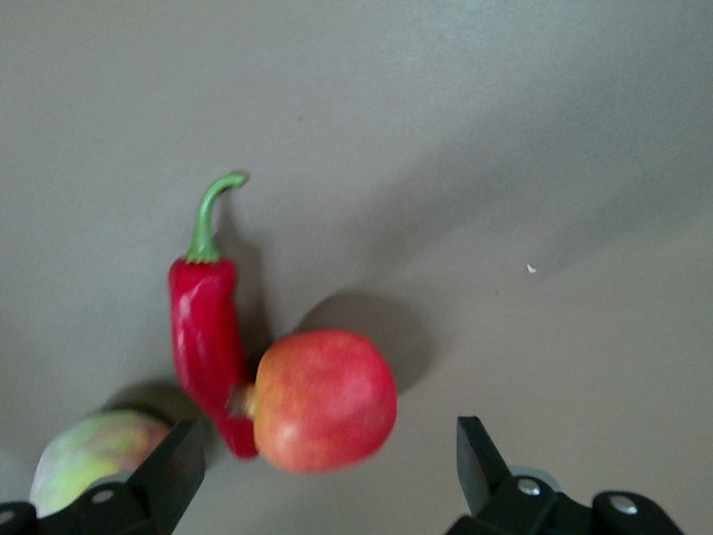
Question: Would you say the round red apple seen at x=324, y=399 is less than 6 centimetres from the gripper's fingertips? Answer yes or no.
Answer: yes

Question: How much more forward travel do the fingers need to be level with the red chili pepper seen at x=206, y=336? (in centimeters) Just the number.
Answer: 6.1

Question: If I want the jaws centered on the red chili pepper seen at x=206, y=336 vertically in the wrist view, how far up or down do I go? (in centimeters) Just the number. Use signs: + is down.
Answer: -1.8

